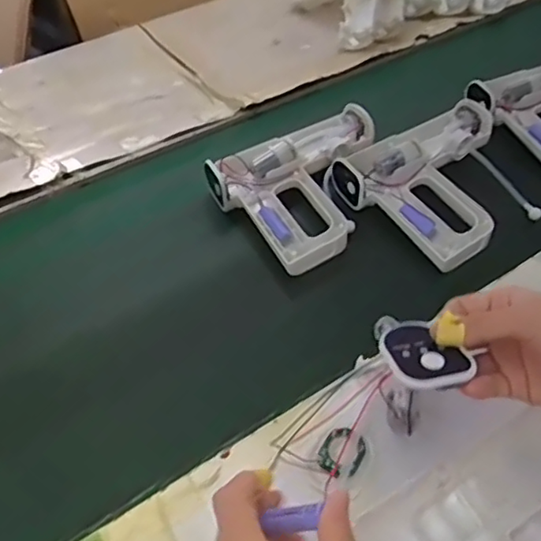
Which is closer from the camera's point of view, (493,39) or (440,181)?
(440,181)

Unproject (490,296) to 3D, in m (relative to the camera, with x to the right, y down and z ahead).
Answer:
(0.142, 0.017, 0.388)

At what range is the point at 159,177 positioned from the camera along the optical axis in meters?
0.75

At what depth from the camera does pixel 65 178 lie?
75.8 cm

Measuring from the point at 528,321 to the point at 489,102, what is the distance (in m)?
0.51

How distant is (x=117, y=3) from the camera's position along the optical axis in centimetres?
138.0

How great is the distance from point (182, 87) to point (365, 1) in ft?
1.13

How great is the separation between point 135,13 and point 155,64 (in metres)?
0.50

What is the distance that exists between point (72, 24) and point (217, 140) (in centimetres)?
47.8

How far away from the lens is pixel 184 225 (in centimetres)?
70.8

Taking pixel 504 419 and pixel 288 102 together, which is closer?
pixel 504 419

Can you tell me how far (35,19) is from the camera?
1.12m

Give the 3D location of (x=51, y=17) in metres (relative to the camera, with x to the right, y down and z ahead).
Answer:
(-0.392, -0.454, 1.095)

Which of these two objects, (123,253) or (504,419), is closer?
(504,419)

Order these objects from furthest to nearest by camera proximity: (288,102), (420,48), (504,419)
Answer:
(420,48)
(288,102)
(504,419)

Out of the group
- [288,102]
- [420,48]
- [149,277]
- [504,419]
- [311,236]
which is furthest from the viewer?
[420,48]

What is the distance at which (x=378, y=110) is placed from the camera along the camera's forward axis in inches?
35.81

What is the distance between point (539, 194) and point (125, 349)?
1.714ft

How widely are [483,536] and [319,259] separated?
0.30 metres

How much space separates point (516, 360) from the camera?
0.39 metres

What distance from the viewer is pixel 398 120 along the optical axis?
91.0 centimetres

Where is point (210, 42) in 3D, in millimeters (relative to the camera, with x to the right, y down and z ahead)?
(-100, -383, 1018)

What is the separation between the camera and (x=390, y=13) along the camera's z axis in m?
0.98
